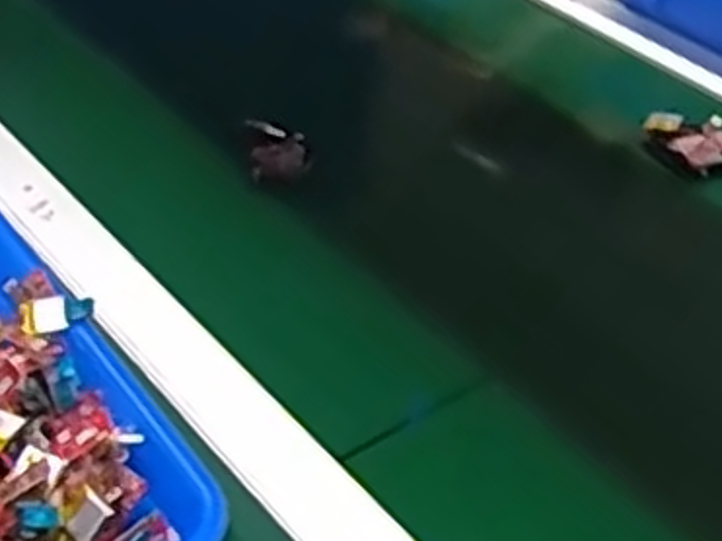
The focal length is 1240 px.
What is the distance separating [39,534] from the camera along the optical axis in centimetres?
48.4

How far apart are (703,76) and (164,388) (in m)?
0.487

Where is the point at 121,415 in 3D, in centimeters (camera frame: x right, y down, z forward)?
(-10.7, 6.5, 54.4)

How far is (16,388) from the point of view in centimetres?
51.7

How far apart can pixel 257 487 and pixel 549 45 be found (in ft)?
2.403

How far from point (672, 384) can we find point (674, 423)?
42 mm

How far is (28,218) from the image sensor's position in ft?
2.174

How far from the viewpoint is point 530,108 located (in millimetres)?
1365

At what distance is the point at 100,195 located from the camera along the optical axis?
0.976m

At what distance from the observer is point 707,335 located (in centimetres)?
139.1

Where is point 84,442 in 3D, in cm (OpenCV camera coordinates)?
(-11.5, 7.2, 50.6)

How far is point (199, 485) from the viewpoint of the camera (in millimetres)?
510

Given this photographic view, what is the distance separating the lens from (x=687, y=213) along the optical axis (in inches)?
54.32

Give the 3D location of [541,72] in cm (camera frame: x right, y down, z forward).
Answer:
(17.0, -18.9, 121.2)

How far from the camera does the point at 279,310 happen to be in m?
1.093
